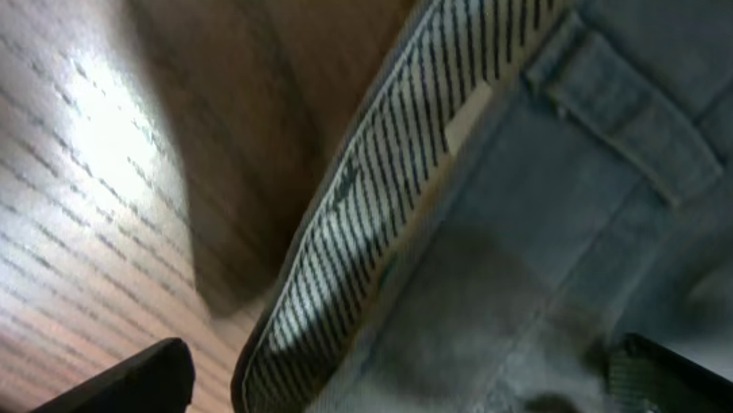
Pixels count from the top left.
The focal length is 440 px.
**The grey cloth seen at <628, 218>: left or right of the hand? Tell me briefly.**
Right, I think.

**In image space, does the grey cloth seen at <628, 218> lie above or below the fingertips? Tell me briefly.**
The grey cloth seen at <628, 218> appears above the fingertips in the photo.

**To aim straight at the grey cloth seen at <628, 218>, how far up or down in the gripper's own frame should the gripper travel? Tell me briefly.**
Approximately 33 millimetres up.

